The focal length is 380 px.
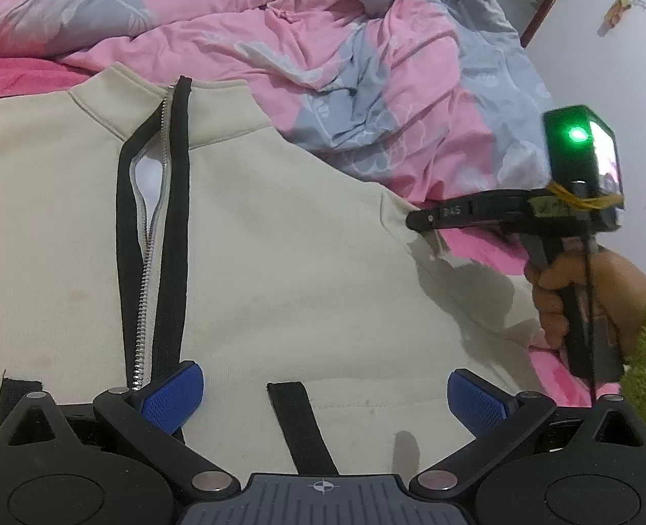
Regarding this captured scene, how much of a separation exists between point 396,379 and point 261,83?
31.5 cm

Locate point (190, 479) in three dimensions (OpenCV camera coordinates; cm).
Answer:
(-2.4, 3.8, 5.7)

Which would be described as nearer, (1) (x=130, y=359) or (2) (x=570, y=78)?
(1) (x=130, y=359)

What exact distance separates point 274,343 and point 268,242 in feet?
0.24

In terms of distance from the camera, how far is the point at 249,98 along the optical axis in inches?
12.50

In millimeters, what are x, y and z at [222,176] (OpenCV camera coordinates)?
(-71, -61, 259)

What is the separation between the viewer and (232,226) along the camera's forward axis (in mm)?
220

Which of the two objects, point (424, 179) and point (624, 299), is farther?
point (424, 179)

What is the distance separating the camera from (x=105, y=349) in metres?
0.13

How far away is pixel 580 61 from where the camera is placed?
1235 millimetres

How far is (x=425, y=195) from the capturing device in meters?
0.42

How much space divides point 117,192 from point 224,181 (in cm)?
7.7

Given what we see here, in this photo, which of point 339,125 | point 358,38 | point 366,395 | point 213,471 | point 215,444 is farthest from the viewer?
point 358,38

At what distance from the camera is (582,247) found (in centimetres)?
19.5

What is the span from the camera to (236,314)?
172mm

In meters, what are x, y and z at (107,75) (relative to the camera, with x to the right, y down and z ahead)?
(-0.182, -0.161, 0.257)

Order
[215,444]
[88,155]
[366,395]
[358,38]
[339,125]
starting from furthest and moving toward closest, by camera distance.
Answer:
[358,38] → [339,125] → [88,155] → [366,395] → [215,444]

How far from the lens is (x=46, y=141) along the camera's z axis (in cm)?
19.6

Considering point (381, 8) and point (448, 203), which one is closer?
point (448, 203)

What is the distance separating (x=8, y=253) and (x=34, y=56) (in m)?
0.33

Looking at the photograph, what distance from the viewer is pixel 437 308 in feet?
0.82

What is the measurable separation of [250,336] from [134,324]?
52 millimetres

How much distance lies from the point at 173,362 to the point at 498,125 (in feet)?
1.61
